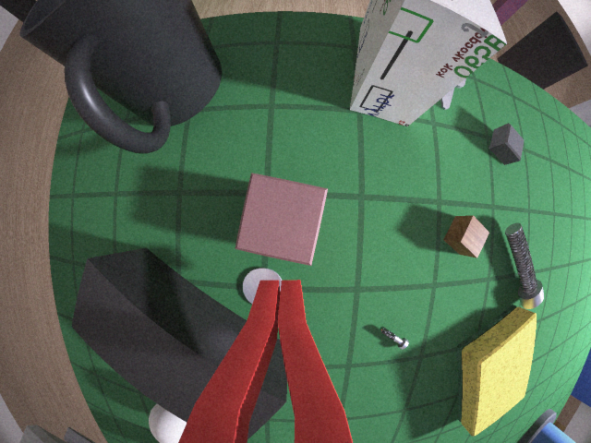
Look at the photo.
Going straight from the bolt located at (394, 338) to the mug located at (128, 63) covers 20.6 centimeters.
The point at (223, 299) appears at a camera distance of 13.7 centimeters.
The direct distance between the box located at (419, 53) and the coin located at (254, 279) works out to 14.1 centimeters.
